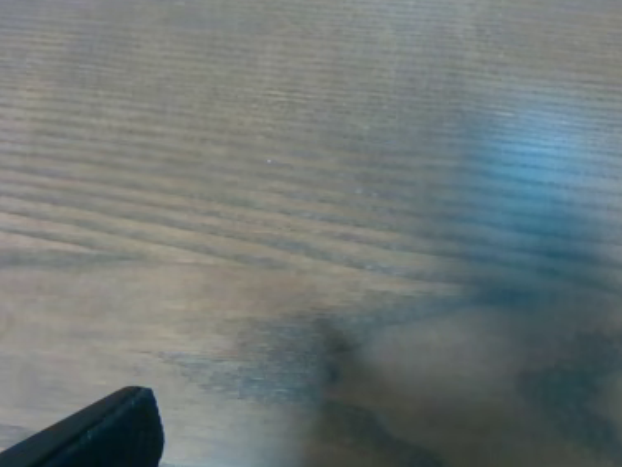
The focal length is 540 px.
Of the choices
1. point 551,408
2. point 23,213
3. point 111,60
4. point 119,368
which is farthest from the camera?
point 111,60

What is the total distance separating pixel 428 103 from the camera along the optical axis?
22.0 cm

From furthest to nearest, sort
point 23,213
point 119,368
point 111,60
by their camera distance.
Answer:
point 111,60 > point 23,213 > point 119,368

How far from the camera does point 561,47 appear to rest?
22.2 cm

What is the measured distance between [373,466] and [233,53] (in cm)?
18.1

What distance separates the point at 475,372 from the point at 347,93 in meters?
0.126

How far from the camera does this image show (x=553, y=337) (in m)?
0.171

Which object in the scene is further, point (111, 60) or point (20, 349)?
point (111, 60)

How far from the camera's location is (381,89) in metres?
0.226

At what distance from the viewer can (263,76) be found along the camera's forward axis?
0.783 ft

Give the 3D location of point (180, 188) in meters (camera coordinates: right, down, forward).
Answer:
(-0.050, -0.017, 0.220)

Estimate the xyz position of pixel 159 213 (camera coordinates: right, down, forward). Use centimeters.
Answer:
(-5.7, -0.8, 21.7)

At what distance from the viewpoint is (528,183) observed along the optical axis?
19.7 centimetres

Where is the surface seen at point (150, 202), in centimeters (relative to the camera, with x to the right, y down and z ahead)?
(-6.0, -1.2, 22.0)

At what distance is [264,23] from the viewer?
9.93 inches

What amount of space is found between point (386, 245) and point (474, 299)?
0.037m

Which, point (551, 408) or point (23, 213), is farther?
point (23, 213)

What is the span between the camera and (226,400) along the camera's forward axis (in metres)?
0.182

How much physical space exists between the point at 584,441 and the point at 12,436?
0.183m

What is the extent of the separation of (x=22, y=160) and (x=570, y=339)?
8.79 inches

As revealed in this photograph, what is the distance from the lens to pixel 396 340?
180 mm

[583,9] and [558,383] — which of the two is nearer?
[558,383]

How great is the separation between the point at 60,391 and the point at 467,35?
0.212 meters
